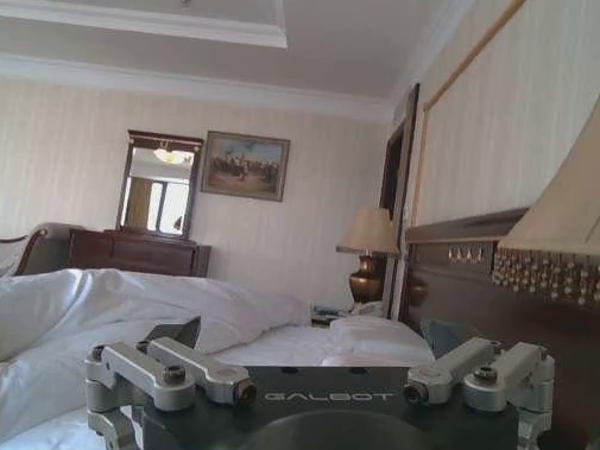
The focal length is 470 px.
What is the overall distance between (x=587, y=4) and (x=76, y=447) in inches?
62.34

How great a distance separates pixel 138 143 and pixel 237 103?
1.033m

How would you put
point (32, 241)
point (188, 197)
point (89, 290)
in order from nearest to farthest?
point (89, 290) → point (32, 241) → point (188, 197)

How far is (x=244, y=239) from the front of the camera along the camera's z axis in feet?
14.657

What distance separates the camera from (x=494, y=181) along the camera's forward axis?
1659 millimetres

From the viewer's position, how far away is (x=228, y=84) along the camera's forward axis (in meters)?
4.543

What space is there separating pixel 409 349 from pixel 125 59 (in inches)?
149.38

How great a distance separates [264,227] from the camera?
4471 mm

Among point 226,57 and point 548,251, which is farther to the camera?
point 226,57

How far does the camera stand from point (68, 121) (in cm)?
454.7

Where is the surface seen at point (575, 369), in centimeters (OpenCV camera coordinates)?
(57.8, 30.5, 98.4)

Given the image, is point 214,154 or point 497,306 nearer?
point 497,306

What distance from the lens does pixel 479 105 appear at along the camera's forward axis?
1.945 meters

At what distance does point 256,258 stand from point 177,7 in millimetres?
2258

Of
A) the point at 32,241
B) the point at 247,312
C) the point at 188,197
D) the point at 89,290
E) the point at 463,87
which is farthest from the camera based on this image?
the point at 188,197

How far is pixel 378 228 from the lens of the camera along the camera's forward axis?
10.041 ft

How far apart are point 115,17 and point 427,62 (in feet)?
7.846

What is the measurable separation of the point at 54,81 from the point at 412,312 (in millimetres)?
4189

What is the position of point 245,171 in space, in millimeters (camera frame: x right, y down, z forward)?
(-530, -516, 4492)

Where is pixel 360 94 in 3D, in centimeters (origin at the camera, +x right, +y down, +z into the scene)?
(57.3, -124.1, 441.4)

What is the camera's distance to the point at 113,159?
14.835ft

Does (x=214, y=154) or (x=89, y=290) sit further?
(x=214, y=154)

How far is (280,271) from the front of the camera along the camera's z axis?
4.446m
